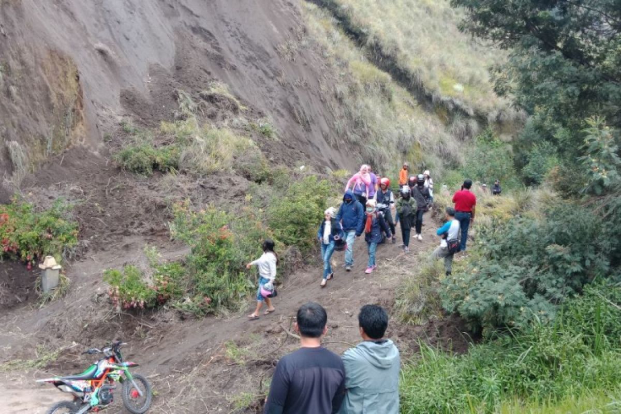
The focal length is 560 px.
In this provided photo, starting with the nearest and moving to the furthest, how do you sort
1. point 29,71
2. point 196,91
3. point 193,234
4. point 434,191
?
1. point 193,234
2. point 29,71
3. point 196,91
4. point 434,191

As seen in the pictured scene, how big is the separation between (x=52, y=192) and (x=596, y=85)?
10598mm

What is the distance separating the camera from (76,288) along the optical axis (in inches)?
397

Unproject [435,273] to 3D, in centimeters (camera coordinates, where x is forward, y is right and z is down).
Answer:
(842, 189, 100)

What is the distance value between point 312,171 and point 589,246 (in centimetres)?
1049

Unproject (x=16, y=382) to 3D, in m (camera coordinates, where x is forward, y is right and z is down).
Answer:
(7.55, -3.97, 2.37)

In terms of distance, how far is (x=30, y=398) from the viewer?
275 inches

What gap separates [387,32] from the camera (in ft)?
98.7

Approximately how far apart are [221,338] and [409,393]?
357cm

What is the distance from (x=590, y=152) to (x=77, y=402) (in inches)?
257

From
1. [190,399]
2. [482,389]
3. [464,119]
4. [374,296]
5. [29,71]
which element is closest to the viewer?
[482,389]

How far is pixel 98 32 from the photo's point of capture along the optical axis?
16625 millimetres

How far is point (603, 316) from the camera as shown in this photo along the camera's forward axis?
19.5ft

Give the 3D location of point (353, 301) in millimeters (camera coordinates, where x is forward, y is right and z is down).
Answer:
(8750, 668, 1486)

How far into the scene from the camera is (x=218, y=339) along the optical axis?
8250mm

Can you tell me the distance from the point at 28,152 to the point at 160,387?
24.2 ft

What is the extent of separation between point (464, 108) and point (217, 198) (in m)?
20.8

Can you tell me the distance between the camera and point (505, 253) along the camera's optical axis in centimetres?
729

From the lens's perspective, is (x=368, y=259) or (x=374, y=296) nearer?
(x=374, y=296)

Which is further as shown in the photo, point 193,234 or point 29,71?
point 29,71

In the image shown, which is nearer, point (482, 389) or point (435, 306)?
point (482, 389)

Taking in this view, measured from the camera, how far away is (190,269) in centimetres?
990

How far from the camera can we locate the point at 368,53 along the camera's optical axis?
94.0 ft
